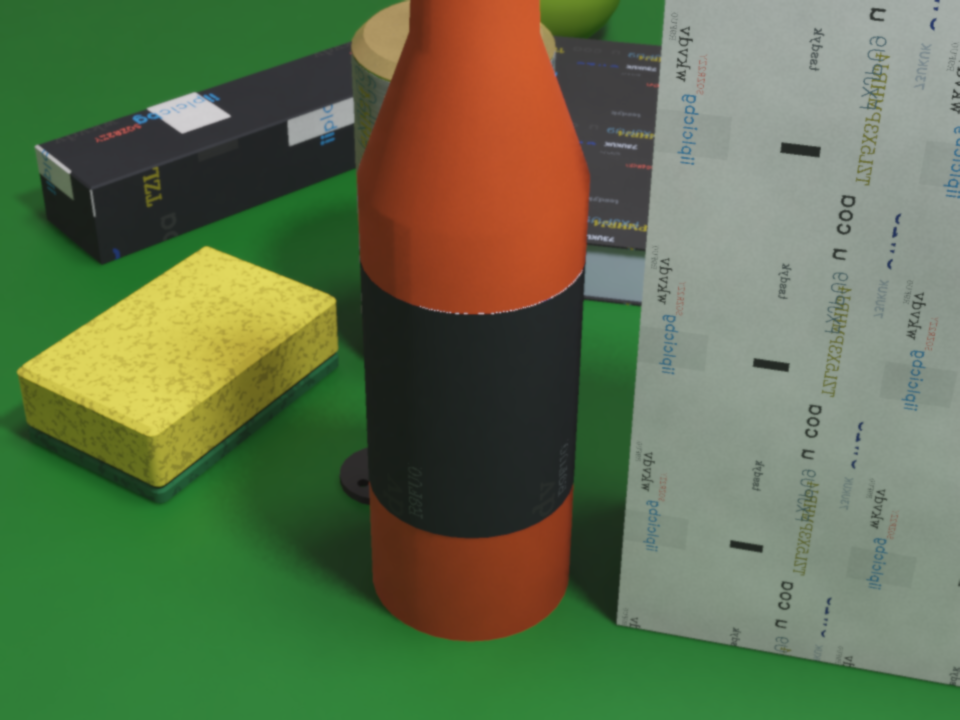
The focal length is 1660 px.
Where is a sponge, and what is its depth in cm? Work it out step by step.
Pixel: (180, 372)
Opposite edges: (61, 455), (311, 289)
Apparent size = √((311 - 61)² + (455 - 289)²) = 300 px
True size ≈ 10.2 cm
Depth = focal length × true size / apparent size = 1660 × 10.2 / 300 = 56.4 cm
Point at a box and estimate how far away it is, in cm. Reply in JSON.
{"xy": [201, 156], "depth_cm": 65.3}
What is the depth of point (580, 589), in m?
0.501
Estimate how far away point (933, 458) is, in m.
0.427
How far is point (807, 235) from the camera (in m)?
0.399
